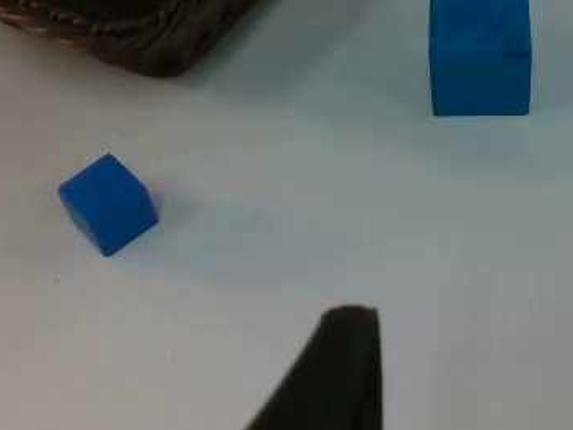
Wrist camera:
Operator: To put a marker next to the small blue block located at column 108, row 206 on the side nearest the small blue cube located at column 481, row 48, should it go on the left or right of the small blue block located at column 108, row 206 in the photo?
Robot: right
Operator: Would a gripper moving from the small blue cube located at column 481, row 48 to the small blue block located at column 108, row 206 need to go rightward in the frame?
Robot: no
